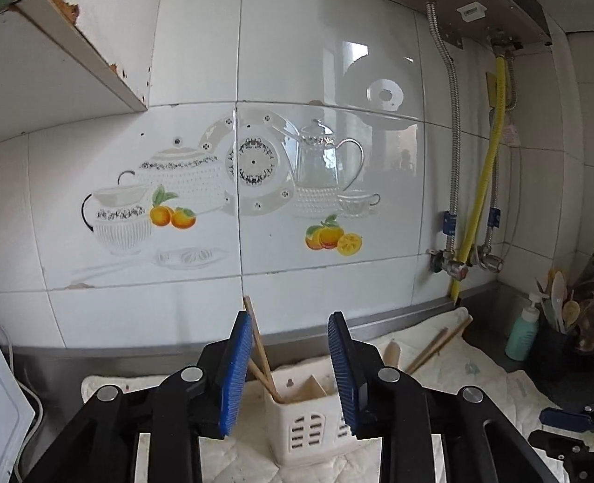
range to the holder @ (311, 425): 28.9 cm
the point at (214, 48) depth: 32.7 cm
